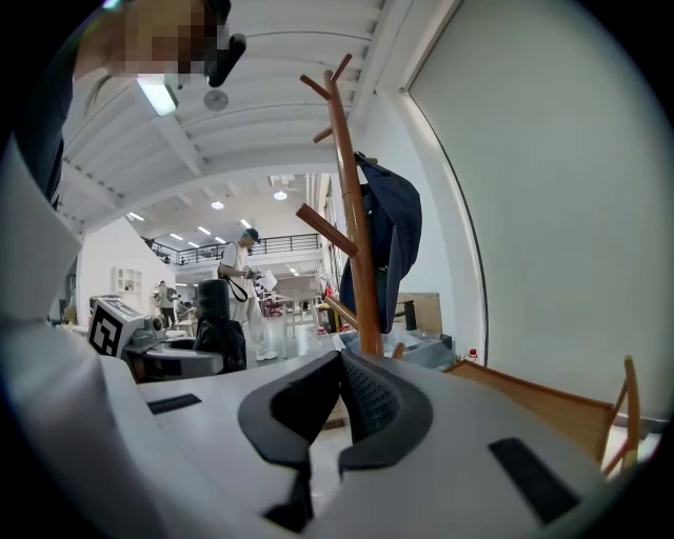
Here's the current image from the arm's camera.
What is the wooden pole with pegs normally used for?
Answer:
Hanging coats and other clothes
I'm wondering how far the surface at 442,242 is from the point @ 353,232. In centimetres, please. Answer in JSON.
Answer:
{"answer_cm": 66.9}
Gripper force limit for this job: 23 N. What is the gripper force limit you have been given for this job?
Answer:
The gripper force limit is 23 N.
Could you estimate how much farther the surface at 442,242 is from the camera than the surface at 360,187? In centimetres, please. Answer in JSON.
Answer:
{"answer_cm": 44.7}
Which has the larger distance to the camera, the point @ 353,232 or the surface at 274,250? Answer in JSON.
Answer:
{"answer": "surface at 274,250"}
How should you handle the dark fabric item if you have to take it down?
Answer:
Grip the fabric gently and lift it clear of the peg before pulling it away, so it doesn't snag or tip the rack.
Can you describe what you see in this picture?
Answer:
My dark gripper jaws are in front of a wooden rack with dark fabric hanging on it, in a bright white hall where people stand in the background.
